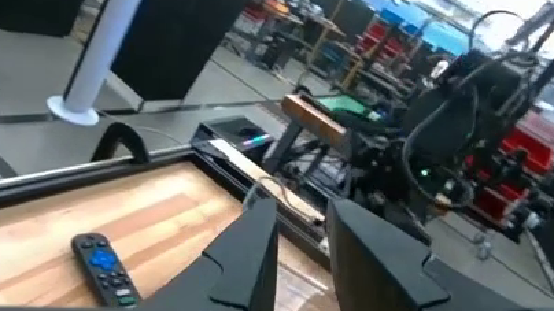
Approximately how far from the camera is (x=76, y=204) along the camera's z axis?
558 mm

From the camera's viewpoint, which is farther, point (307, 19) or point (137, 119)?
point (307, 19)

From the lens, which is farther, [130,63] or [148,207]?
[130,63]

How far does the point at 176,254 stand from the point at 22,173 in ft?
5.680

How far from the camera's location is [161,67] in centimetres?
315.0

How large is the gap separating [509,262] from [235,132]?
362.7 centimetres

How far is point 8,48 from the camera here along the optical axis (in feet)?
9.621

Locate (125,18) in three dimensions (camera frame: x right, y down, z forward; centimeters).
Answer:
(-84.4, -76.4, 242.4)

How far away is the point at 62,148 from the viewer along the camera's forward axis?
2299 millimetres

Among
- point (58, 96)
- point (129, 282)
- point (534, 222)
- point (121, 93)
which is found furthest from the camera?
point (121, 93)

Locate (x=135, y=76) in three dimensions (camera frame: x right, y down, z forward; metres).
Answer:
(-1.021, -0.573, 3.151)

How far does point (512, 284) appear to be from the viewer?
3935 millimetres

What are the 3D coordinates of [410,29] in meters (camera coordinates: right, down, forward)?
(1.450, -1.374, 4.809)

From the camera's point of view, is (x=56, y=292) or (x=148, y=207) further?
(x=148, y=207)

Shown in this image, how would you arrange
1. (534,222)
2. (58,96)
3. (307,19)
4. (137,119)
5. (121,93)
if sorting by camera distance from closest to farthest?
(534,222), (58,96), (137,119), (121,93), (307,19)

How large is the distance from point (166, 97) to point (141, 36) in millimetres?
537

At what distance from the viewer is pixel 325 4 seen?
5.052m

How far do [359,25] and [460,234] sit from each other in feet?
8.122

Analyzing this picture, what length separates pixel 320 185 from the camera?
3.100m

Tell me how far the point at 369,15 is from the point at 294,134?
11.057 ft

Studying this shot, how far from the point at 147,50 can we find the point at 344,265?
10.511 ft

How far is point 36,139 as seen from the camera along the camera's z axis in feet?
7.390

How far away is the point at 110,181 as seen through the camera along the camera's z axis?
0.643m
